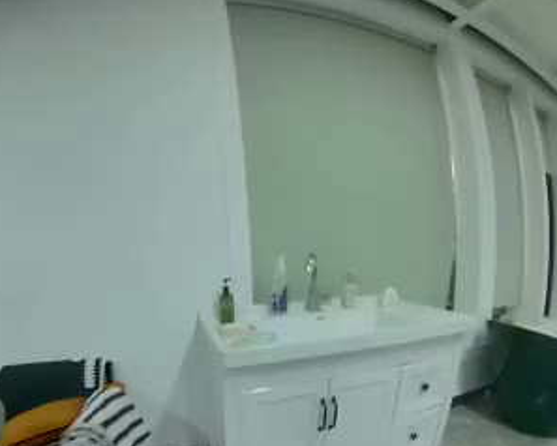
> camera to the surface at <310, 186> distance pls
1.603 meters.
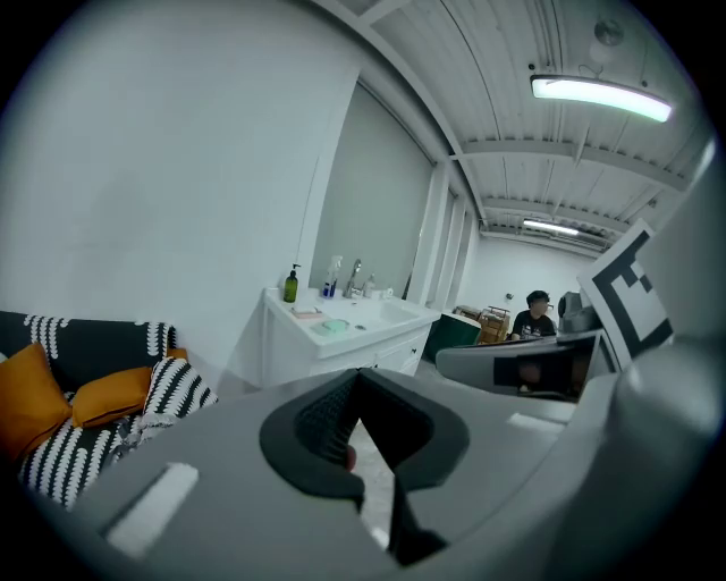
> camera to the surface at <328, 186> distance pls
1.047 meters.
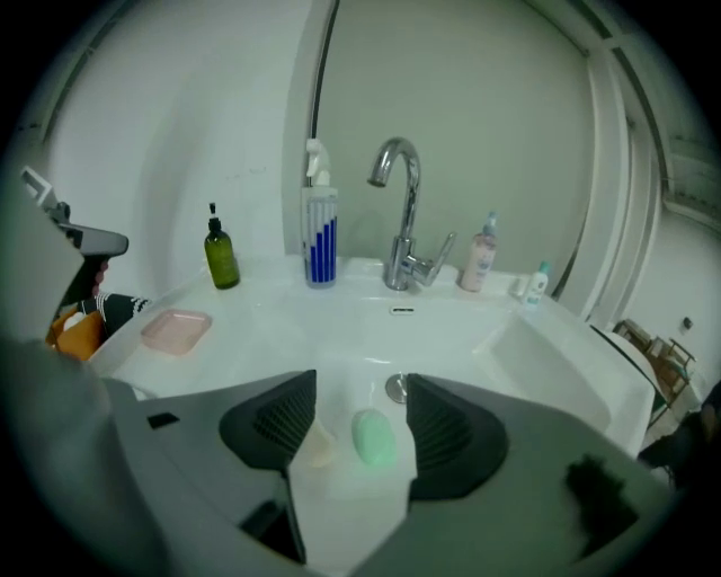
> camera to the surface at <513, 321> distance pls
0.330 meters.
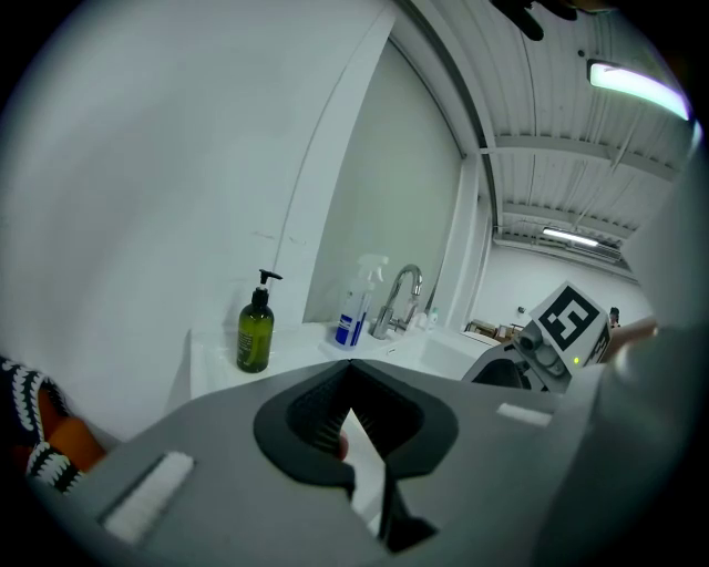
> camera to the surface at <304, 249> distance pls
0.361 meters.
